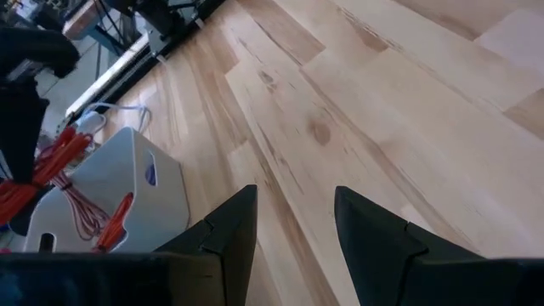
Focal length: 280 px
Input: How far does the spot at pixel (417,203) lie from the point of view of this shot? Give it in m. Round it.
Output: about 0.21 meters
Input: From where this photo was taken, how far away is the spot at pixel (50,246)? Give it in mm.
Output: about 362 millimeters
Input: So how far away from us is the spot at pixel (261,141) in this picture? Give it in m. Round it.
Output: about 0.32 meters
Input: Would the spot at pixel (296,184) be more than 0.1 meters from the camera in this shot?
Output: yes
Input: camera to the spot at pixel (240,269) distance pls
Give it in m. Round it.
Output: about 0.08 meters
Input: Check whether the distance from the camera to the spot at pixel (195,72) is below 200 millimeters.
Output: no
